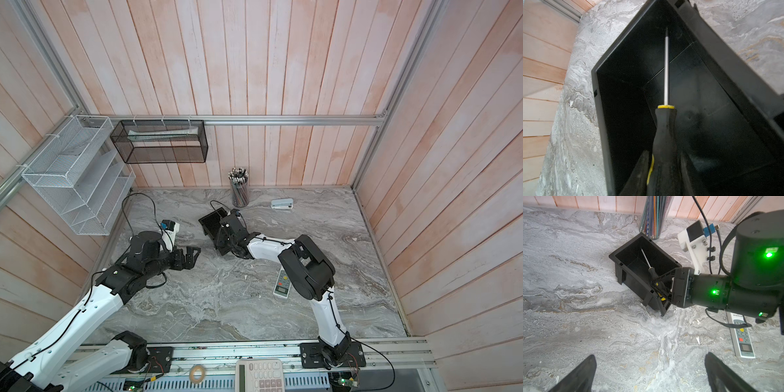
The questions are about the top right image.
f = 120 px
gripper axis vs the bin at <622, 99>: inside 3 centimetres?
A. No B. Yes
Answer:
A
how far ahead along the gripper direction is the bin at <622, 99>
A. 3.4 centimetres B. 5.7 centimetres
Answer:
B
